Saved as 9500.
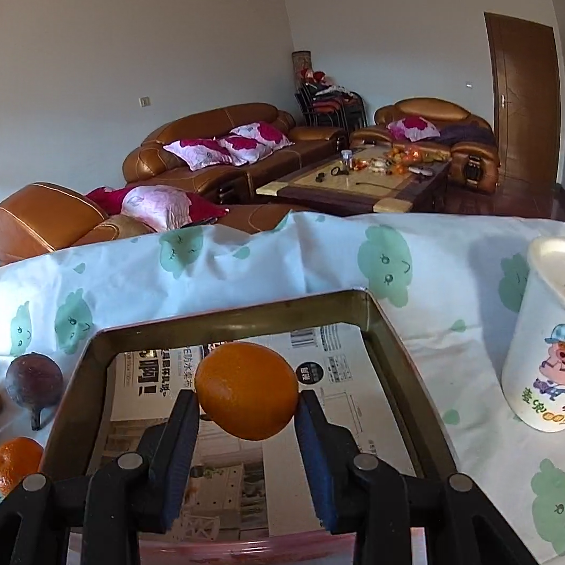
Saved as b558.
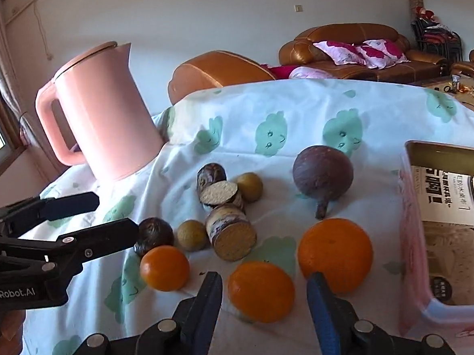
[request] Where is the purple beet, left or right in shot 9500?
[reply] left
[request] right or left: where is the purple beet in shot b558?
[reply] right
